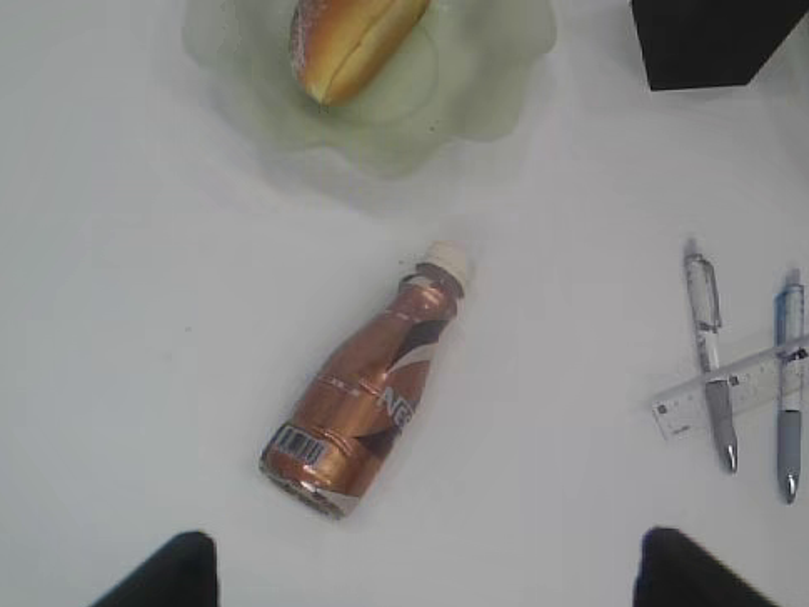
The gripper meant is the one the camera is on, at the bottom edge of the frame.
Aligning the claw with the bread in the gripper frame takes 0.046 metres to the left and 0.081 metres up.
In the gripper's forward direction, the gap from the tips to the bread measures 0.412 metres.
